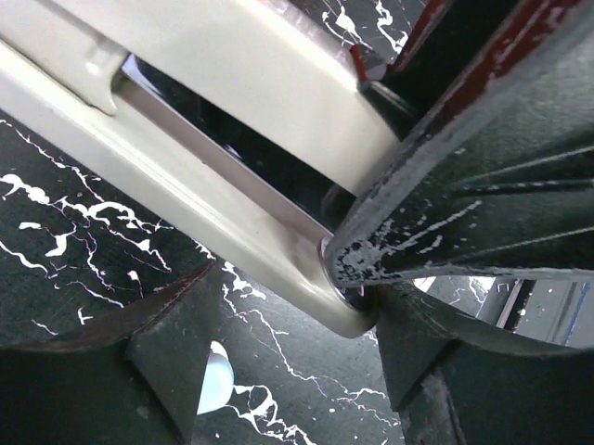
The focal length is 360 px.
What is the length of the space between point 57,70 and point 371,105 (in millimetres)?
60

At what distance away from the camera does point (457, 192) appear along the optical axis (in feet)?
0.227

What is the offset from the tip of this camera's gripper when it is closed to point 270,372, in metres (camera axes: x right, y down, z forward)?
(-0.018, 0.087, 0.113)

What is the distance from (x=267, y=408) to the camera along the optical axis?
0.848 feet

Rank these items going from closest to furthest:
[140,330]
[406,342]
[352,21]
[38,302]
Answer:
[140,330] < [406,342] < [38,302] < [352,21]

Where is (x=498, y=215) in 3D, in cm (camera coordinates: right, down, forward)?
(4.0, -0.2, 7.2)

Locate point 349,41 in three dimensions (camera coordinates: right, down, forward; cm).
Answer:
(4.5, -16.1, 31.3)

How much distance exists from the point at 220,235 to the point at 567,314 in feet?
1.342

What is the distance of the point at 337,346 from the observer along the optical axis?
0.921 ft

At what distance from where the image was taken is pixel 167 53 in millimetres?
64

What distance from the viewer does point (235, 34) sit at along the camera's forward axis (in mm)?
62

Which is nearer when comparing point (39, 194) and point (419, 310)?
point (419, 310)

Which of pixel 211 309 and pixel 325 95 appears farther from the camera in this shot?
pixel 211 309

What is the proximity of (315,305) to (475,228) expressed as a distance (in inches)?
1.85

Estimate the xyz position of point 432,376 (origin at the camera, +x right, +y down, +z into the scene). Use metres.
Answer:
(0.031, 0.035, 0.082)

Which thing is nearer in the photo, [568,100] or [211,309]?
[568,100]

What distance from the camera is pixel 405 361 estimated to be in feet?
0.336

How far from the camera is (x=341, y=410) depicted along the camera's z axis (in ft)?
0.906

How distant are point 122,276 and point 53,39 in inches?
7.80

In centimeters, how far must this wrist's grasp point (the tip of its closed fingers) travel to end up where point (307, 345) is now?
14.3

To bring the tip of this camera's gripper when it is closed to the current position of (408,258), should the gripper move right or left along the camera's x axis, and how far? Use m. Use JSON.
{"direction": "right", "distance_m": 0.027}

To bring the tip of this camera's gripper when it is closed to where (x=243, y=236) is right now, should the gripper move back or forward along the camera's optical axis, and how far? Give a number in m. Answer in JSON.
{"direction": "back", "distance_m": 0.060}

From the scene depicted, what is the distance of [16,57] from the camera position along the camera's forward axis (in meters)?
0.067

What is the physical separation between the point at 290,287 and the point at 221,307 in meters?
0.172

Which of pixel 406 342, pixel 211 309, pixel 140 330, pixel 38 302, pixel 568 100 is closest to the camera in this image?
pixel 568 100

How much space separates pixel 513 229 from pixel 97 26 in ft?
0.285

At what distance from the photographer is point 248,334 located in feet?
0.852
